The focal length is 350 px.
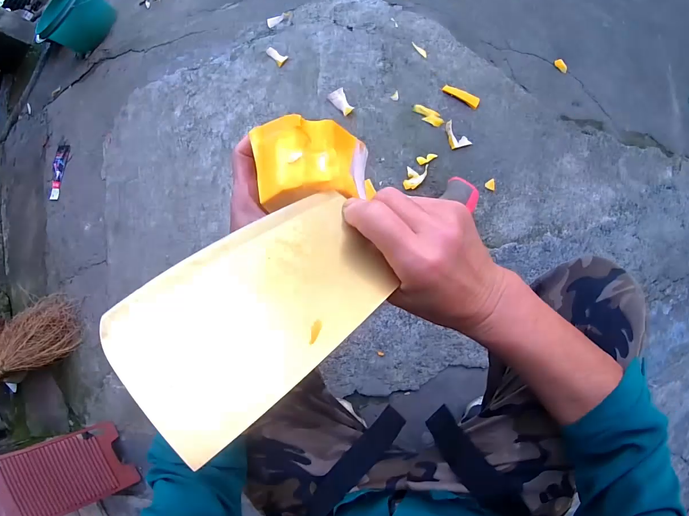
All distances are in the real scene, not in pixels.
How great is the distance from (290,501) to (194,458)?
275 millimetres

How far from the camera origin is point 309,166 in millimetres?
235

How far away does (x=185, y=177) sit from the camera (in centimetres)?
70.7

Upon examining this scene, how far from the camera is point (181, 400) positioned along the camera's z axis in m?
0.123

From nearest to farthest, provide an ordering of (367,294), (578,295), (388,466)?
(367,294) < (578,295) < (388,466)

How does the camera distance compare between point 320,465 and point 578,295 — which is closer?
point 578,295

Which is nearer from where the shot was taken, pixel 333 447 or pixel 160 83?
pixel 333 447

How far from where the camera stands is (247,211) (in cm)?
26.0

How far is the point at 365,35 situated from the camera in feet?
2.072

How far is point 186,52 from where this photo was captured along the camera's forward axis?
2.505 feet

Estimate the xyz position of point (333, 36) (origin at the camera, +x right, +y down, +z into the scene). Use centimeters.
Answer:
(-1.8, -47.9, 64.8)

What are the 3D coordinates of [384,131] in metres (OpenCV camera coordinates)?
(0.074, -0.234, 0.615)

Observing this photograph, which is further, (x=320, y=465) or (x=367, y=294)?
(x=320, y=465)

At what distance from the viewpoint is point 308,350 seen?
15.9 centimetres

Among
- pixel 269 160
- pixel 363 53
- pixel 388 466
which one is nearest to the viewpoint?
pixel 269 160

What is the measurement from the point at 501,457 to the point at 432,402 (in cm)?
30.1

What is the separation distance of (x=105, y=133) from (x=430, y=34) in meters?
0.891

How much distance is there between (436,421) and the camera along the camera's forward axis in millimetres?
362

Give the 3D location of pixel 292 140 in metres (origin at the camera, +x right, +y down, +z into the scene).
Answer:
(-0.036, -0.085, 0.240)

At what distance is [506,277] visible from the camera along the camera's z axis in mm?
226

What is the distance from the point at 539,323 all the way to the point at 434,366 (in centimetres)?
39.2

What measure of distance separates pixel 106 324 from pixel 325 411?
273 mm

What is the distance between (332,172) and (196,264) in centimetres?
11.9
